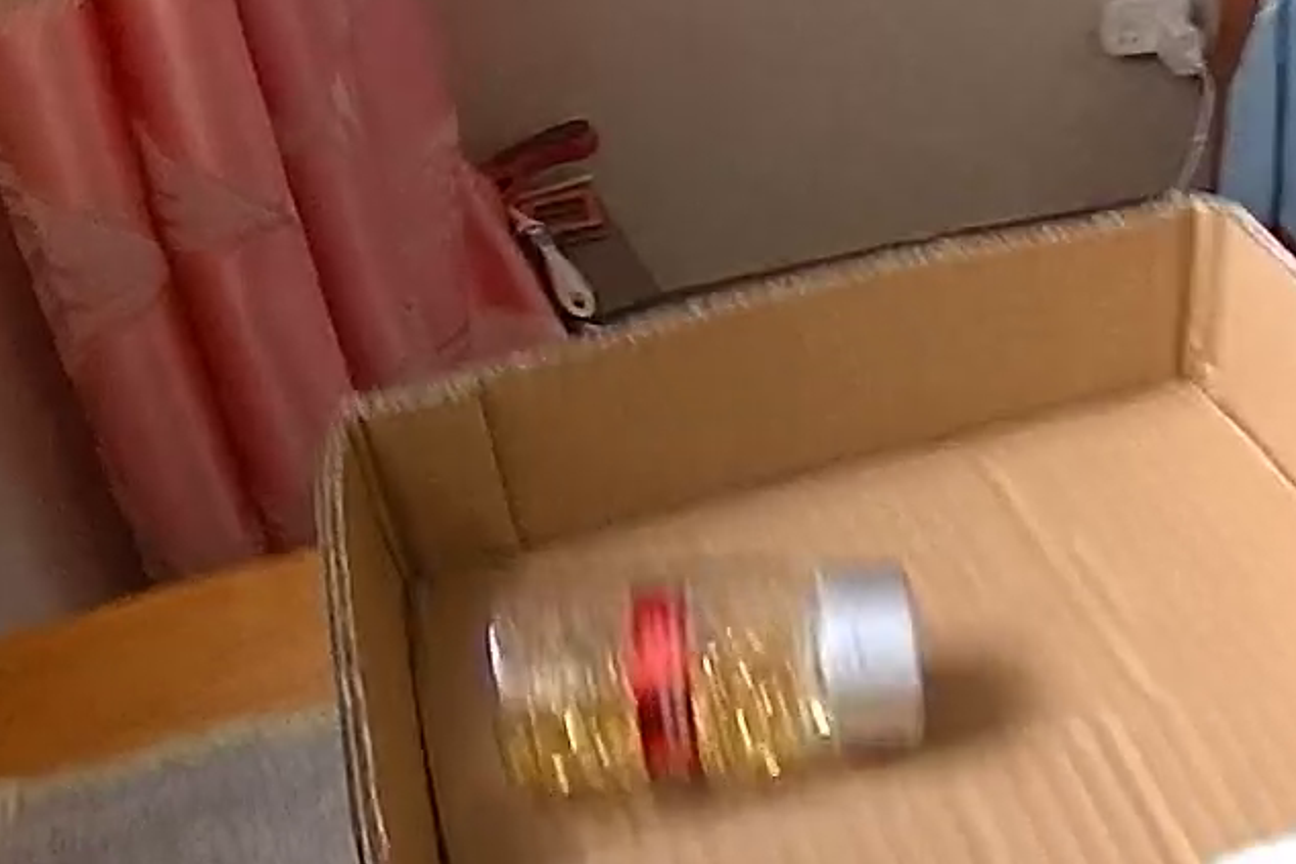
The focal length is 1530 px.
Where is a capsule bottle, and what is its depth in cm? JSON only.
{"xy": [704, 679], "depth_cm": 32.4}
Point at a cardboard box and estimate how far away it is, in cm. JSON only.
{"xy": [1211, 311], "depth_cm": 42.7}
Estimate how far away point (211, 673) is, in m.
0.41
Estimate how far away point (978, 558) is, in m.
0.40
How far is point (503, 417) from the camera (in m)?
0.39
